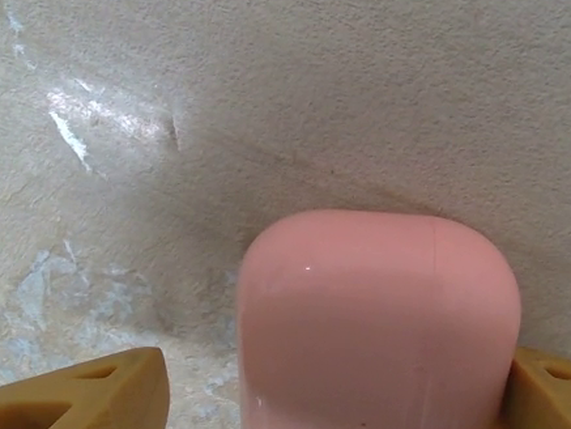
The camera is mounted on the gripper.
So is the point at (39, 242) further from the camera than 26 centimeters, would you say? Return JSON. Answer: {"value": false}
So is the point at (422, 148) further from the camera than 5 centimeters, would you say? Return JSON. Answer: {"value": true}
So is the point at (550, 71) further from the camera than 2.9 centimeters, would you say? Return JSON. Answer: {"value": true}
